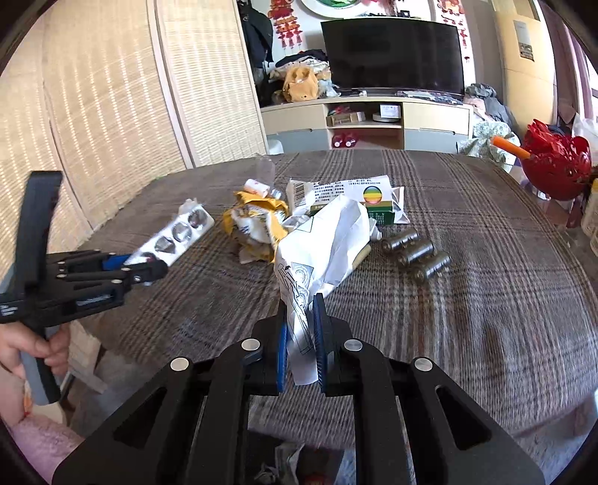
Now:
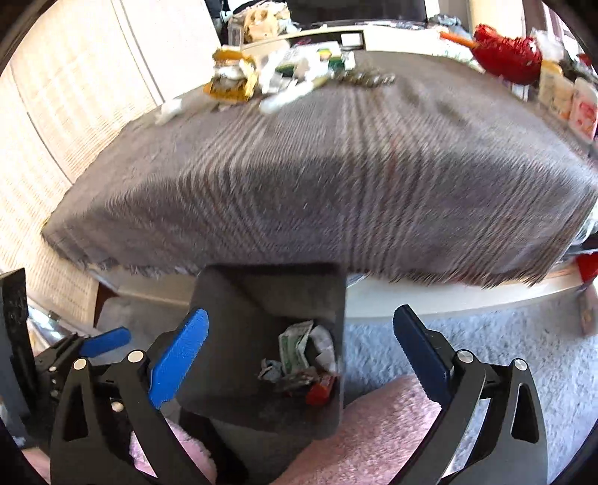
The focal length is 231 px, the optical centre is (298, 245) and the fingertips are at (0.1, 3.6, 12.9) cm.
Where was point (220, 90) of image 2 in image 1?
[242, 240]
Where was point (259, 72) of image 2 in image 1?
[290, 216]
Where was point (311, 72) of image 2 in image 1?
[352, 239]
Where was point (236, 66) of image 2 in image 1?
[261, 220]
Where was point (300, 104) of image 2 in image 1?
[333, 310]
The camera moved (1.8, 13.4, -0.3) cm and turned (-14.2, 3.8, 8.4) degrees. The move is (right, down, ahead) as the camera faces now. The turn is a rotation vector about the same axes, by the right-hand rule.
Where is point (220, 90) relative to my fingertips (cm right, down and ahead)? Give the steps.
In image 1: (242, 240)
Lens distortion: too large to triangulate
Depth ~ 21.9 cm
Right of the camera ~ -9.4 cm
Down from the camera ~ -18.6 cm
From the fingertips = (right, down, depth) - fingertips = (-9.4, -18.6, 21.9) - (0.1, 3.6, 12.9) = (-9.5, -22.2, 9.0) cm
Is that point where the fingertips would close? no
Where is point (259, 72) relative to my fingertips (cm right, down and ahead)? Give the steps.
In image 1: (290, 216)
Lens distortion: too large to triangulate
Depth ~ 21.0 cm
Right of the camera ~ -4.6 cm
Down from the camera ~ -20.3 cm
From the fingertips = (right, down, depth) - fingertips = (-4.6, -20.3, 21.0) - (0.1, 3.6, 12.9) = (-4.7, -23.9, 8.1) cm
Is that point where the fingertips would close? no
